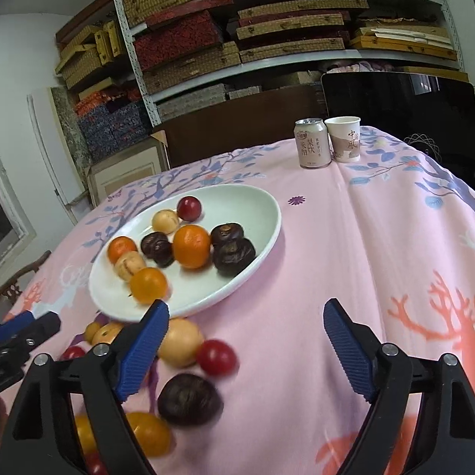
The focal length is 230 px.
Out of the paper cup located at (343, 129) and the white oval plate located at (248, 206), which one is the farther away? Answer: That would be the paper cup.
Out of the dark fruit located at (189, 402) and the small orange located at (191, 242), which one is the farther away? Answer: That would be the small orange.
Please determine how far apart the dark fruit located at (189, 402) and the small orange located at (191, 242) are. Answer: Roughly 15.2 cm.
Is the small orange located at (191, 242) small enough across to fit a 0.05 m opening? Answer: Yep
